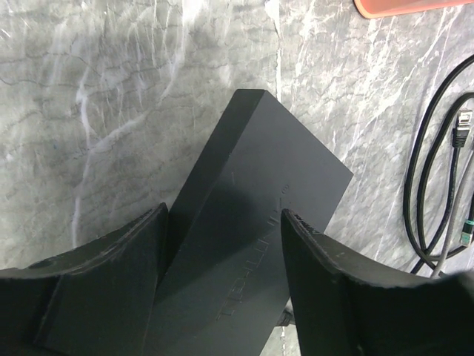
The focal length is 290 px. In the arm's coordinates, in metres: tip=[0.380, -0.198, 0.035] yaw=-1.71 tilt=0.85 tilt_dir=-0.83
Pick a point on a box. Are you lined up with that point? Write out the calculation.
Box: at (252, 208)
Where the gripper would land if lowered vertically: (224, 214)
Offset right in the image ≈ 0.015 m
Offset up in the image ≈ 0.001 m
Image right, in the arm's axes = (cos(yaw), sin(yaw)) = (cos(-1.71), sin(-1.71)) = (-0.139, -0.990)
Image up, in the arm's axes = (-sin(yaw), cos(yaw)) = (0.990, -0.139)
Move = offset right × image right + offset up × image up = 0.015 × (-0.139, -0.990) + 0.001 × (0.990, -0.139) = (-0.001, -0.015) m
Goal = tip + move = (0.380, -0.198) + (-0.001, -0.015) = (0.379, -0.213) m
Distance to move = √((-0.001)² + (-0.015)²) = 0.015 m
Lined up (within 0.02 m)? 0.015 < 0.02, so yes
